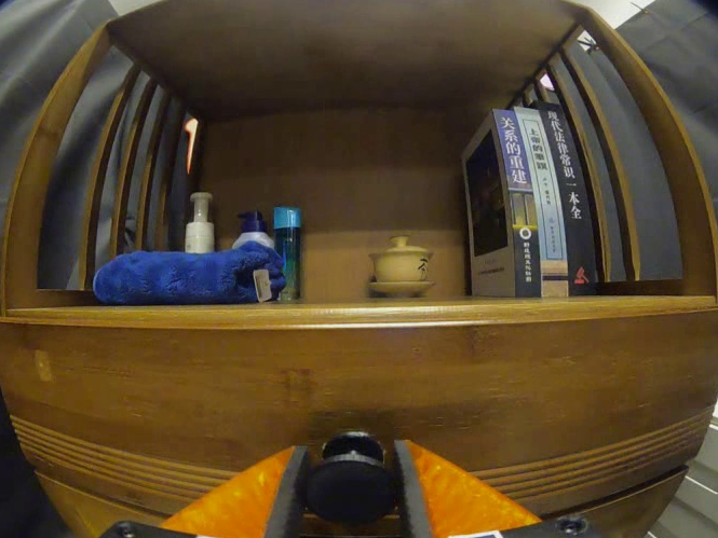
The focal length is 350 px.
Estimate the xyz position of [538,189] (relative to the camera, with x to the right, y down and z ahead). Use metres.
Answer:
(0.194, -0.105, 0.343)

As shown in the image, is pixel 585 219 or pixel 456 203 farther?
pixel 456 203

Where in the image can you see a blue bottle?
[287,249]

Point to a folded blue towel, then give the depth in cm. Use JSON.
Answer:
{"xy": [186, 276], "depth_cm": 29.3}

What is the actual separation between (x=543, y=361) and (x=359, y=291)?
1.321 feet

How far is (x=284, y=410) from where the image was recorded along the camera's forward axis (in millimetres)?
153

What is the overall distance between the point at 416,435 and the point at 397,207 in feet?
1.532

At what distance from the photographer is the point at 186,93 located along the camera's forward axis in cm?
47.8

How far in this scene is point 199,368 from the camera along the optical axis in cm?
15.5

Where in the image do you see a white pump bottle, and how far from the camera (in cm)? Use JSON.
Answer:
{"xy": [200, 223], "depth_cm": 50.0}

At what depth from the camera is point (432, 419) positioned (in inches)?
5.98

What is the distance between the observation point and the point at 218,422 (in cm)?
15.1

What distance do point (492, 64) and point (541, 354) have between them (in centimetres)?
50.6

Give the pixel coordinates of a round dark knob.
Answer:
[351,483]

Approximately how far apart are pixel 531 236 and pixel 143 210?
47.5 cm

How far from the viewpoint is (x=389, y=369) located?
0.509 feet

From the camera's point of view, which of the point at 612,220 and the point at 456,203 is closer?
the point at 612,220

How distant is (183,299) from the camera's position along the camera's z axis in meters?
0.290

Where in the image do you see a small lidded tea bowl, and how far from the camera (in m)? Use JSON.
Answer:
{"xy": [398, 264], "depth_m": 0.458}

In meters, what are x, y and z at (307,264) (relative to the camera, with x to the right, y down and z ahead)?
(-0.082, -0.009, 0.556)

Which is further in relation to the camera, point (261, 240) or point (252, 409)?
point (261, 240)

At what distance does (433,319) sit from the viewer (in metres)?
0.160

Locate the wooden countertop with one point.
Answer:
(342,312)
